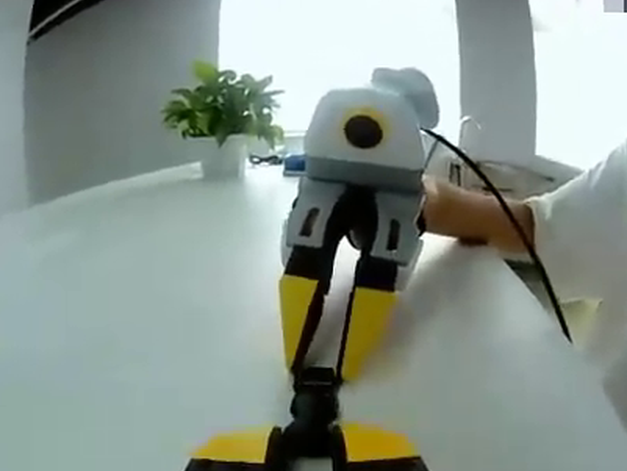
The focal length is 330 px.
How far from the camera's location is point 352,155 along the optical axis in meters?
0.206

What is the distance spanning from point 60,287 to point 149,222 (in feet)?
0.729

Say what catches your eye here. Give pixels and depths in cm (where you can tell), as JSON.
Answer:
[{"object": "white table", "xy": [16, 349]}, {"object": "black plastic buckle", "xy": [315, 402], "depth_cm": 12.5}, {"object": "potted plant", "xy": [224, 116], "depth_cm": 89.1}, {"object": "black cable", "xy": [521, 233]}]

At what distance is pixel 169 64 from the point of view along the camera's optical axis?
221.8cm

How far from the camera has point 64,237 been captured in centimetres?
40.6

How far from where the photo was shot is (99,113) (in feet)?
7.693

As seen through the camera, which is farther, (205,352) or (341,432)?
(205,352)

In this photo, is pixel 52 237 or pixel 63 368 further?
pixel 52 237

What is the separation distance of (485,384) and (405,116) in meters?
0.164

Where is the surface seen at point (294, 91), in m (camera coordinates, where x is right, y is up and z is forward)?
(-0.126, 1.058, 2.261)

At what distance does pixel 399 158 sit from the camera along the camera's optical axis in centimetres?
20.1

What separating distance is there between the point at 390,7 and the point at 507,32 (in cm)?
87.2

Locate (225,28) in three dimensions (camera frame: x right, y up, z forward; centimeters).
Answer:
(-64.8, 163.4, 215.4)

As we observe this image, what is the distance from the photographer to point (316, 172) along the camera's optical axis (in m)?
0.231

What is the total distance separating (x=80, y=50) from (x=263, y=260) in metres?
3.345

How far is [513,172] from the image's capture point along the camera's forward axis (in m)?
1.969

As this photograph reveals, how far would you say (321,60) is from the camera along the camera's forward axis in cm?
216.3

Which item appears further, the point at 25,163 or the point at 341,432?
the point at 25,163
